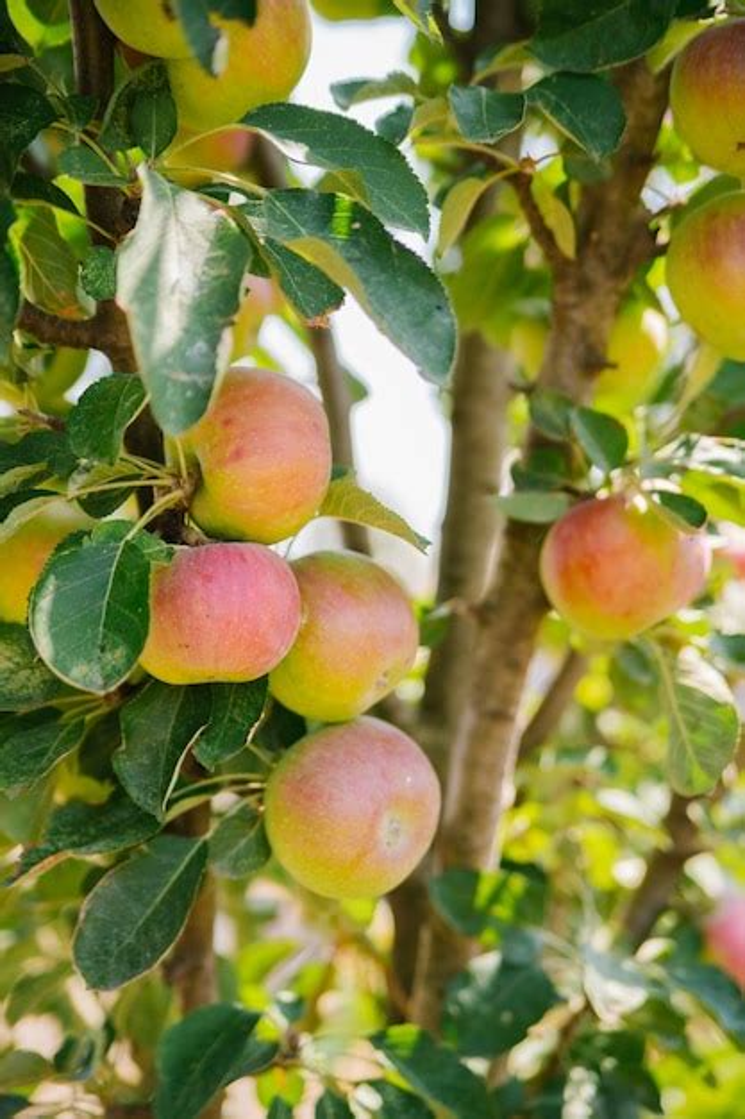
In this image, the depth of the tree branch at x=520, y=547 is roughly 0.989 m.
In this image, the depth of the apple at x=352, y=808 is roughly 0.786 m.
In this image, the depth of the green leaf at x=193, y=295 is roughly 0.599 m.
In this image, the depth of the ripening apple at x=259, y=458 is roughly 0.711 m.
Edge to edge, the ripening apple at x=259, y=458 spans 0.070 m.
The apple at x=352, y=808 has a width of 0.078 m.
The real-world length of the green leaf at x=193, y=295 comes to approximately 0.084 m.
